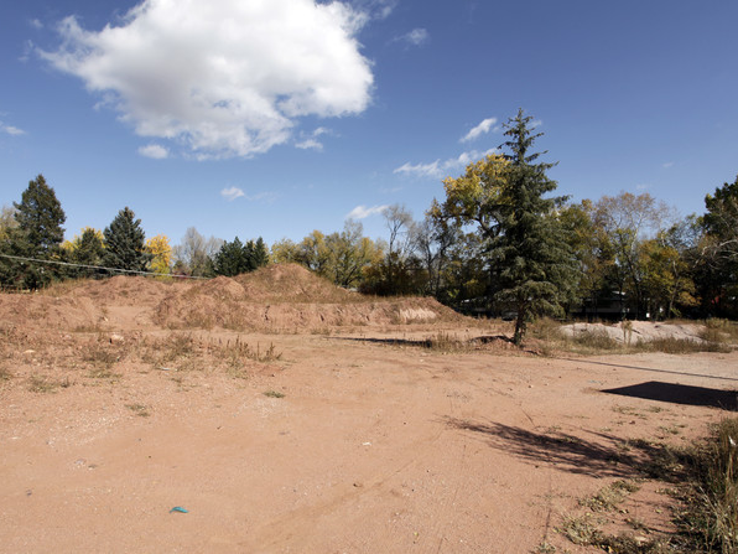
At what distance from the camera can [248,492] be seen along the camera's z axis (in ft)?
14.9

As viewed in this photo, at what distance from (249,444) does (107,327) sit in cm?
1553

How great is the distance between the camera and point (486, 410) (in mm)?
8229

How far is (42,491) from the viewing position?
13.9 feet

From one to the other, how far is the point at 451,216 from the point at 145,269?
3730 cm

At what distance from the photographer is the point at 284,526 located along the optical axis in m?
3.91

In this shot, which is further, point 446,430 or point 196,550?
point 446,430

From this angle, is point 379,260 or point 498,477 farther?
point 379,260

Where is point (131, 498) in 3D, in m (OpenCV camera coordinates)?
(-2.52, 2.36, 4.23)

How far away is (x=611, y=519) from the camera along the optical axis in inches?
161

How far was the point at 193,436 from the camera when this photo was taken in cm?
601

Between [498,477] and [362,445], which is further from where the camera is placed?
[362,445]

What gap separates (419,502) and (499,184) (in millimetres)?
16033

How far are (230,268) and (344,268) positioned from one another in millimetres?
18945

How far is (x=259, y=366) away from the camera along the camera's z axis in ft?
35.2

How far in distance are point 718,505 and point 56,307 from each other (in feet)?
72.6

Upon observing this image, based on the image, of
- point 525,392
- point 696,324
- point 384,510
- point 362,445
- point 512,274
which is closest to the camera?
point 384,510

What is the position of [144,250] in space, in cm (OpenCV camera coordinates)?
(-2980, -343, 5283)

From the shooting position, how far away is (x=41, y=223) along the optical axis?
43.0 meters

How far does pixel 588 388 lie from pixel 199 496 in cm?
1000

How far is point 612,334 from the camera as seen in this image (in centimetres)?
2125

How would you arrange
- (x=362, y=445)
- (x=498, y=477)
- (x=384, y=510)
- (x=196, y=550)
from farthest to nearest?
(x=362, y=445)
(x=498, y=477)
(x=384, y=510)
(x=196, y=550)

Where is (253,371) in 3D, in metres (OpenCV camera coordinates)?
(-2.91, 2.37, 10.03)
